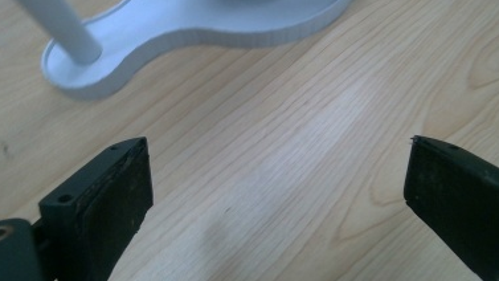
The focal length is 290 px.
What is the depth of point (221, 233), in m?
0.15
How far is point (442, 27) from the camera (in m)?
0.20
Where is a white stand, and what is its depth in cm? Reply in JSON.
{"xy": [183, 9], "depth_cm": 20.0}
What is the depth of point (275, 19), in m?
0.19
